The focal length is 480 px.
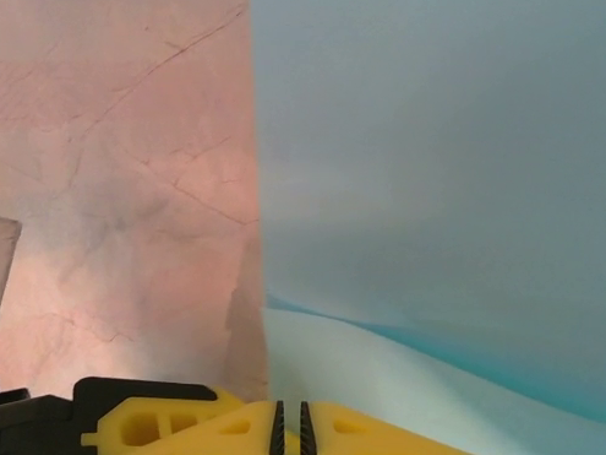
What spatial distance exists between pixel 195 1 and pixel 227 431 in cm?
10.6

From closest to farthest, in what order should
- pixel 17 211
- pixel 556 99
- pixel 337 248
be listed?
1. pixel 556 99
2. pixel 337 248
3. pixel 17 211

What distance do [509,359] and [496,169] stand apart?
38 mm

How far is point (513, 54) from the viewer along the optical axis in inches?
3.32

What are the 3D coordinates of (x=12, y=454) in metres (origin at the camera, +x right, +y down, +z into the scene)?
(-0.064, 0.050, 0.101)

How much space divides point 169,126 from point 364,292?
0.077 meters

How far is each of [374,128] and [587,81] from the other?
0.039 metres

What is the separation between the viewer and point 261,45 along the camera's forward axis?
0.383ft

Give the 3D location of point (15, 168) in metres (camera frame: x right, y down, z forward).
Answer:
(-0.136, -0.028, 0.221)

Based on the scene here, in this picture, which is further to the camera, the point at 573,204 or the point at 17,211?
the point at 17,211

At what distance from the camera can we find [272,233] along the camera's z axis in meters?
0.129

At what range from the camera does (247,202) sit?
0.132 m

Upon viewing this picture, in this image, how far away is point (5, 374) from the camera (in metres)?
0.308

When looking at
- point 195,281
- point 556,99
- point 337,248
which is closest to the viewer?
point 556,99

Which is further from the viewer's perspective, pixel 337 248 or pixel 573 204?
pixel 337 248

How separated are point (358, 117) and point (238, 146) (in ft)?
0.124

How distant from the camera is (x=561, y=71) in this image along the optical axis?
0.264 feet

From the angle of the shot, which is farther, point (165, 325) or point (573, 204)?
point (165, 325)

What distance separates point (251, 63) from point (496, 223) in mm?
69

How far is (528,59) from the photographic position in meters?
0.083

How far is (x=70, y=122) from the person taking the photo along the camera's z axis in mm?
180

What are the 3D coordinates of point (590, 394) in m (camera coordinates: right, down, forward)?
(0.053, 0.031, 0.089)

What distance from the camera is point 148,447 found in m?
0.069
